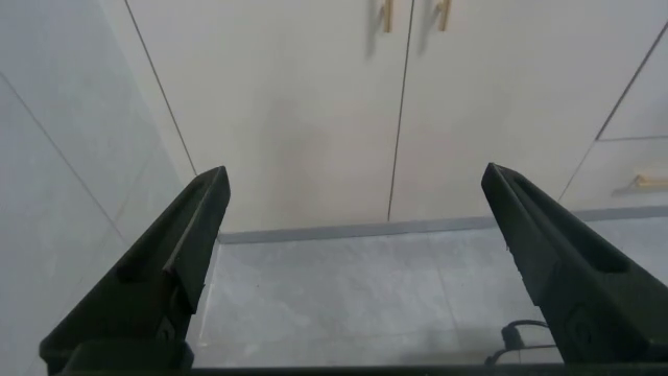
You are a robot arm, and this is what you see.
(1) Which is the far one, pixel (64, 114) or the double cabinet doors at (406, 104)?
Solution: The double cabinet doors at (406, 104)
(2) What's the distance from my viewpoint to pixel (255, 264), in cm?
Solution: 83.5 centimeters
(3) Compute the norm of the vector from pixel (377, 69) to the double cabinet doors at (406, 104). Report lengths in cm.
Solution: 8.6 centimeters
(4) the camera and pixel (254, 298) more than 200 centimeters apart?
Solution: No
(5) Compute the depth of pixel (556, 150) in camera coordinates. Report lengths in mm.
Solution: 692 millimeters
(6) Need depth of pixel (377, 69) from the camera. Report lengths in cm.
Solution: 53.6 centimeters
